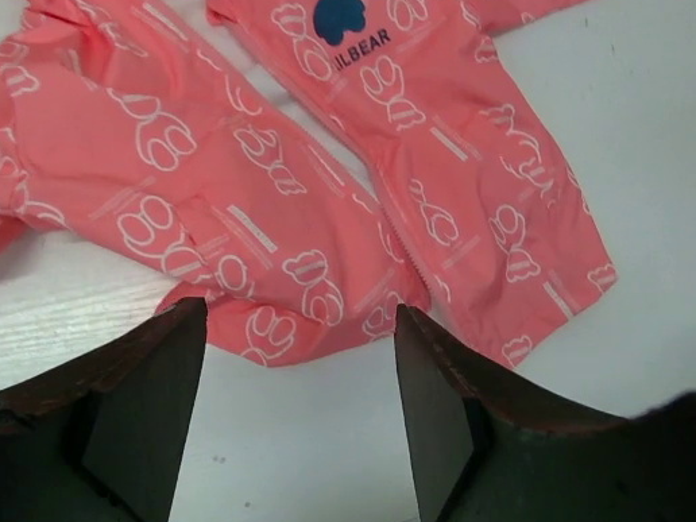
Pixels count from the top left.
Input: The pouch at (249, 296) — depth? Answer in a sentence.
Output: I don't see any pouch in this image.
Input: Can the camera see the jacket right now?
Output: yep
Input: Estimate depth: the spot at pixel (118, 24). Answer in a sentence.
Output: The image puts the spot at pixel (118, 24) at a depth of 14.9in.
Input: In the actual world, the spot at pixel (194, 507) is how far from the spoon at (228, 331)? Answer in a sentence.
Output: I can't tell, because I don't see any spoon.
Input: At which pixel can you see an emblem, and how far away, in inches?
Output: (329, 0), 16.8in
